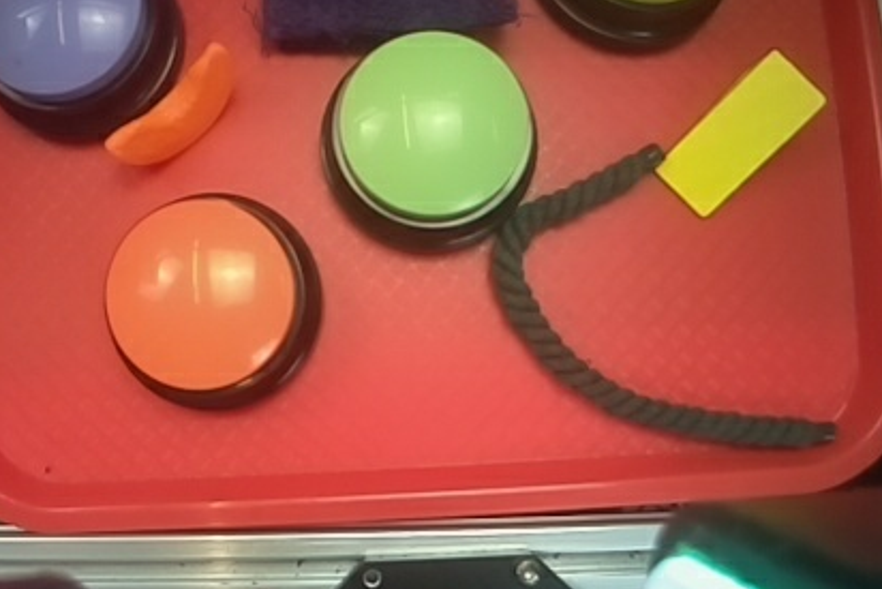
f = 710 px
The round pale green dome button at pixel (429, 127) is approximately 81 millimeters in width.
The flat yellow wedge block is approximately 32 millimeters in width.
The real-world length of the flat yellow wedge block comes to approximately 68 millimeters.
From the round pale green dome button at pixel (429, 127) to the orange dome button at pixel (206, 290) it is 102 millimeters.
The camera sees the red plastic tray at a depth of 299 millimeters.
